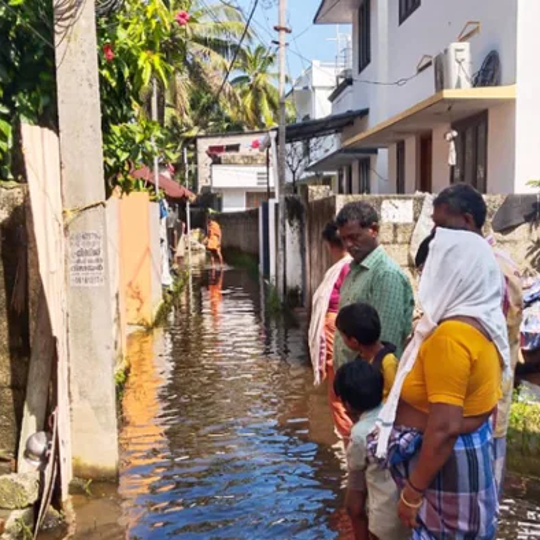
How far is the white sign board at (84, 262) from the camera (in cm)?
515.6
